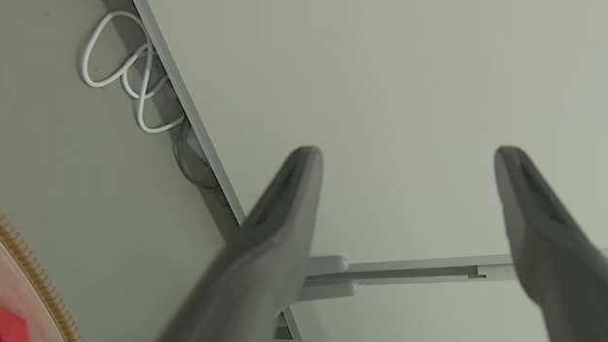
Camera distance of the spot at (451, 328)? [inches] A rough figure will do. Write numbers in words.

forty inches

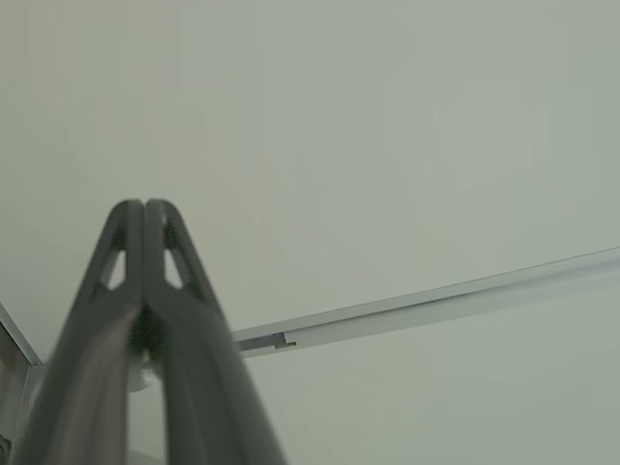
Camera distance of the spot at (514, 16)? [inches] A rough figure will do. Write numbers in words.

twenty-six inches

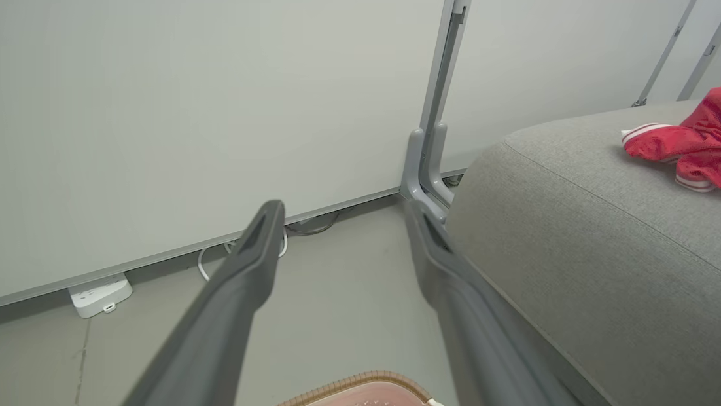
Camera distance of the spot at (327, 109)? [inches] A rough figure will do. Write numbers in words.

twenty-four inches

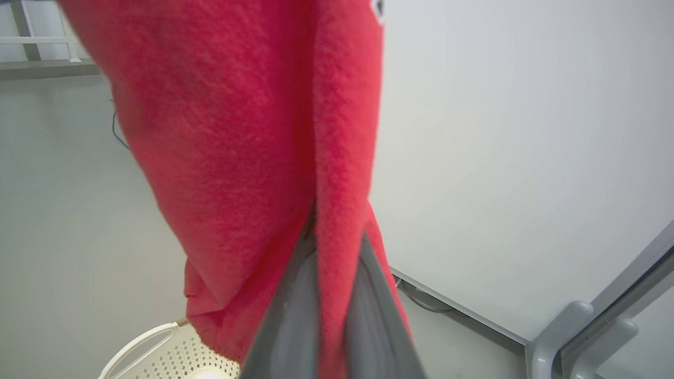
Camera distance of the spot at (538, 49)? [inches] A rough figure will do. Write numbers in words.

fifteen inches

